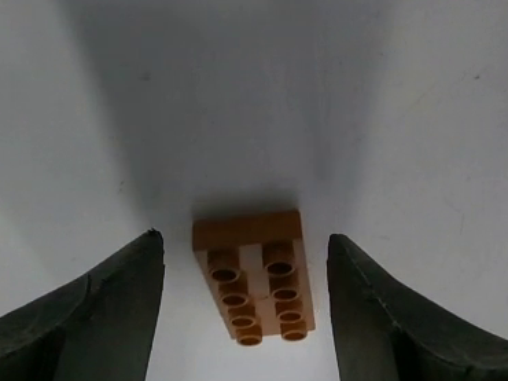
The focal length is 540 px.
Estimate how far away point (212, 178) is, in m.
0.14
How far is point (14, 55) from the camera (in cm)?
10.8
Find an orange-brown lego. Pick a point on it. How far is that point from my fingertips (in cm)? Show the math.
Where the fingertips would meet: at (242, 244), depth: about 14.9 cm
Orange-brown lego: at (253, 256), depth: about 15.5 cm
Forward = object depth - fingertip depth = 15.5 - 14.9 = 0.6 cm
Right of the fingertips: about 0.3 cm
Down from the fingertips: about 0.4 cm
Straight-line distance = sqrt(forward^2 + right^2 + down^2) = sqrt(0.6^2 + 0.3^2 + 0.4^2) = 0.8 cm
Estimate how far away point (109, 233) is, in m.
0.16
